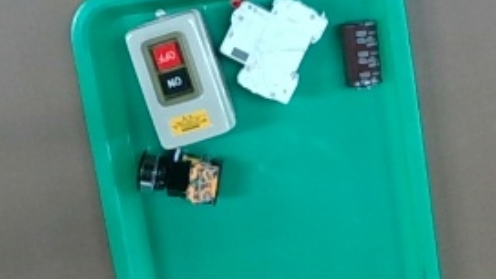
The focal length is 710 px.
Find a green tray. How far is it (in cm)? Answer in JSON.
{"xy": [312, 265], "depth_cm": 60.2}
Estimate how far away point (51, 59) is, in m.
0.591
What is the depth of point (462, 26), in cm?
57.3
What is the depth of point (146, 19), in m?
0.575
